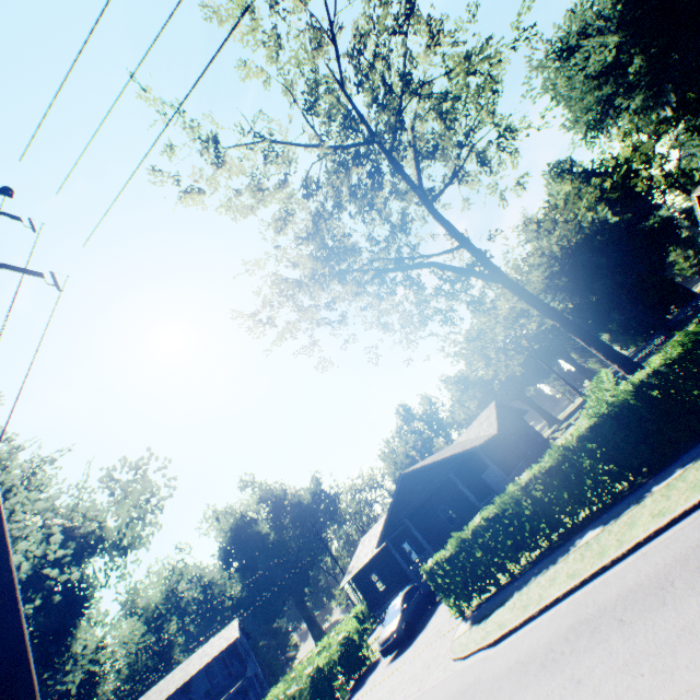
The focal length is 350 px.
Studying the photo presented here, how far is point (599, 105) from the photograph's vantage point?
4081cm

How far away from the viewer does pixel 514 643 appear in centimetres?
879

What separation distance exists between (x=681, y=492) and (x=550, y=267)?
139 feet

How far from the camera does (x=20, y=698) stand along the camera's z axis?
1.86 meters

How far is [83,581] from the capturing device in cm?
1850

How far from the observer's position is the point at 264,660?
70.1 metres

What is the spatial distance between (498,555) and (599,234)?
151 ft

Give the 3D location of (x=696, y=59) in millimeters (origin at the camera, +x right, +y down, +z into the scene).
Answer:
(34957, -29324, 35344)

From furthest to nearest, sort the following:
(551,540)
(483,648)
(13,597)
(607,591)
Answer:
(551,540) > (483,648) > (607,591) > (13,597)

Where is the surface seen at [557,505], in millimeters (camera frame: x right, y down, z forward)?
(7190, 5406, 12141)

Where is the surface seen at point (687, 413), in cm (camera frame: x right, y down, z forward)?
(986, 187, 1023)

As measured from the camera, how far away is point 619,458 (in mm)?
10992

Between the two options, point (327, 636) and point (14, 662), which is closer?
point (14, 662)

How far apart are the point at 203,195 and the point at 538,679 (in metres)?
18.8

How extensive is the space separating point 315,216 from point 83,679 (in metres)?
64.2

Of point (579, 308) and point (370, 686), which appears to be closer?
point (370, 686)

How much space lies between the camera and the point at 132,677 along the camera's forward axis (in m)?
65.4

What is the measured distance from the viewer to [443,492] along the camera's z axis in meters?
28.2

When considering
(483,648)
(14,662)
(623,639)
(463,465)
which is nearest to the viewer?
(14,662)

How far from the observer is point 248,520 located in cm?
7425

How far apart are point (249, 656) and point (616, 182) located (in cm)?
8004

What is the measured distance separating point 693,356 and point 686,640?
27.6ft

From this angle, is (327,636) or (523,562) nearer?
(523,562)
